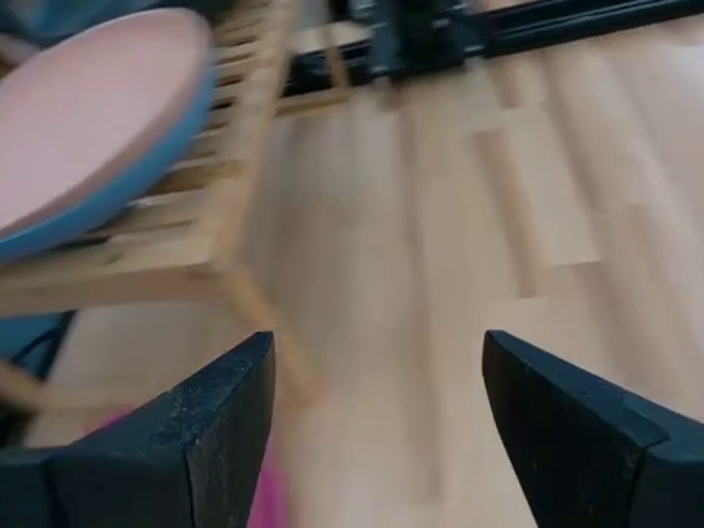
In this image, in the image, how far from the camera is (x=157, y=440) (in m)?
0.06

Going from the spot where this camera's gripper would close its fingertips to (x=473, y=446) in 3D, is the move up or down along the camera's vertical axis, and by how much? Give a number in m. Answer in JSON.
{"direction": "down", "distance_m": 0.095}

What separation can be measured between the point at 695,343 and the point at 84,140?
15.12 inches

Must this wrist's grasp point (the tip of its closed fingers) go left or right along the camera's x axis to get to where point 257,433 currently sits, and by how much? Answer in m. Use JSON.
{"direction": "left", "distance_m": 0.025}

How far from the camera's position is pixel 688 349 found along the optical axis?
0.30 metres

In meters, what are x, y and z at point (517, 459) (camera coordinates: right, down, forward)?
(0.032, 0.038, 0.091)

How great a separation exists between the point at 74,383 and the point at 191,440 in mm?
417

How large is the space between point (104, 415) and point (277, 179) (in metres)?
0.28

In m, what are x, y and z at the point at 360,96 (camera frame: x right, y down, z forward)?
(0.009, -0.202, 0.572)

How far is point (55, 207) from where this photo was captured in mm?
200

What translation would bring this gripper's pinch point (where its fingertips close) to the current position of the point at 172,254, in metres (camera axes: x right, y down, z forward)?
(-0.092, -0.024, 0.111)

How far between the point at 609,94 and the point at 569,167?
0.366 feet

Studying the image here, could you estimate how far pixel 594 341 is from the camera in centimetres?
32.2

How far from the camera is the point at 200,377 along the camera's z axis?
0.258 ft

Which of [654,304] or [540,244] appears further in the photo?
[540,244]

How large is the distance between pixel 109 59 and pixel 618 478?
33.7cm

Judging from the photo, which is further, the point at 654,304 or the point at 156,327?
the point at 156,327

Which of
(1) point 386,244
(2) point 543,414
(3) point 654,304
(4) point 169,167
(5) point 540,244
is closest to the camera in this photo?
(2) point 543,414

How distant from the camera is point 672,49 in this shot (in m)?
0.49

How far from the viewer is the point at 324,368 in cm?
35.6

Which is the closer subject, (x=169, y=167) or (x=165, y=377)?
(x=169, y=167)

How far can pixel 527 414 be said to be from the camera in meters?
0.09

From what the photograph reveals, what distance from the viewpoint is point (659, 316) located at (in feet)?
1.06

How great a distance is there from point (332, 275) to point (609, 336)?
21.4cm

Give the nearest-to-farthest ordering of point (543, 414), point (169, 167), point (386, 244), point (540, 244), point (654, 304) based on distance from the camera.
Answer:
point (543, 414) → point (169, 167) → point (654, 304) → point (540, 244) → point (386, 244)

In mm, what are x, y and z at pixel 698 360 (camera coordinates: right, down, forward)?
(216, 60, 299)

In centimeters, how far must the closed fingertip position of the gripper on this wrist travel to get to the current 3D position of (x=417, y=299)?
26.9
